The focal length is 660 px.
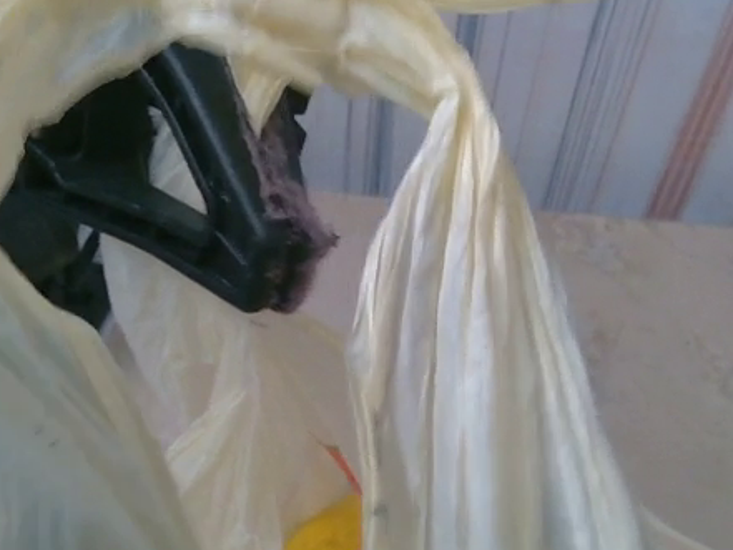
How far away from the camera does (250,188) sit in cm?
9.2

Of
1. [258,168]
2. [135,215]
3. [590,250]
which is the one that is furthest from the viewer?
[590,250]

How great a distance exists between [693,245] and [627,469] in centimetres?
26.7

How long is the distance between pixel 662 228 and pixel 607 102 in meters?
0.128

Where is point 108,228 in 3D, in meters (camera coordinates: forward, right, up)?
(0.123, -0.050, 0.009)

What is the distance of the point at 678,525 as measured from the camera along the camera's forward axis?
38.7cm

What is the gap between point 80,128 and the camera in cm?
12.8

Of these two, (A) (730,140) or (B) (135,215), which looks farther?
(A) (730,140)

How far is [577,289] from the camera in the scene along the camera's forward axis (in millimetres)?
541

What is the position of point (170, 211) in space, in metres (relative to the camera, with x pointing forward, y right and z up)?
(0.111, -0.034, 0.011)

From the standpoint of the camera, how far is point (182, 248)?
107 millimetres

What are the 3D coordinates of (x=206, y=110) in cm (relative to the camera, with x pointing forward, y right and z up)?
(9.6, -2.4, 2.4)

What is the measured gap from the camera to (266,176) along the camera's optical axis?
0.094 meters

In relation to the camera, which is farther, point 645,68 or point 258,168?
point 645,68

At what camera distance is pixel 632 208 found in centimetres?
70.1

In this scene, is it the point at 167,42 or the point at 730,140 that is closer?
the point at 167,42

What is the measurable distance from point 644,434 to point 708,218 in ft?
1.160

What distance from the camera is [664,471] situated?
0.415 meters

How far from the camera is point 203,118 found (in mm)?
95

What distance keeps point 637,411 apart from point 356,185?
1.233 feet

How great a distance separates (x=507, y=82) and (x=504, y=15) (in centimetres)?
6.2

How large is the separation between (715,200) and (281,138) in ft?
2.273

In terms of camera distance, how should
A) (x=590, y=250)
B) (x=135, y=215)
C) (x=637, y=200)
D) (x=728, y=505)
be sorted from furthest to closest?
(x=637, y=200) > (x=590, y=250) > (x=728, y=505) > (x=135, y=215)
